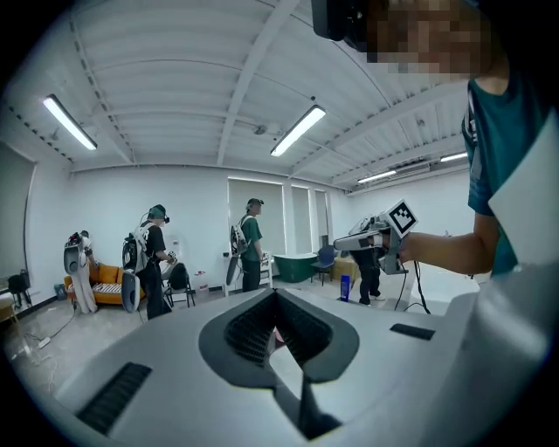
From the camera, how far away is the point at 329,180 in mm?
4337

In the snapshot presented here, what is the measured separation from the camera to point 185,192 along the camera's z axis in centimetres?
242.6

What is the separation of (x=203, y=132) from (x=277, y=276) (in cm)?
355.6

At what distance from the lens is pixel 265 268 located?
107.63 inches

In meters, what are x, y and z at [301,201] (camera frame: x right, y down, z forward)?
(0.684, -0.691, 4.084)

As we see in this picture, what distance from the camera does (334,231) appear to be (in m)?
4.527

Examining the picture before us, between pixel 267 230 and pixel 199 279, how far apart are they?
1996mm

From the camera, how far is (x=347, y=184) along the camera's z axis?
4723mm

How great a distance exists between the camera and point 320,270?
3.296m

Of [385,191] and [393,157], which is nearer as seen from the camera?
[393,157]

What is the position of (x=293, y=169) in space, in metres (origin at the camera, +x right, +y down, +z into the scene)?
(0.377, -1.462, 3.440)

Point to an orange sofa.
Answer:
(110, 278)

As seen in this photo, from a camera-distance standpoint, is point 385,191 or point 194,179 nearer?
point 194,179

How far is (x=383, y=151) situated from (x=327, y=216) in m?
2.742

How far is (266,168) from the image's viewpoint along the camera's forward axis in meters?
3.206

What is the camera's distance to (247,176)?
3245 mm

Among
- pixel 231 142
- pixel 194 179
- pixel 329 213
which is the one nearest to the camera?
pixel 231 142

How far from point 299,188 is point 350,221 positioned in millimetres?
2774
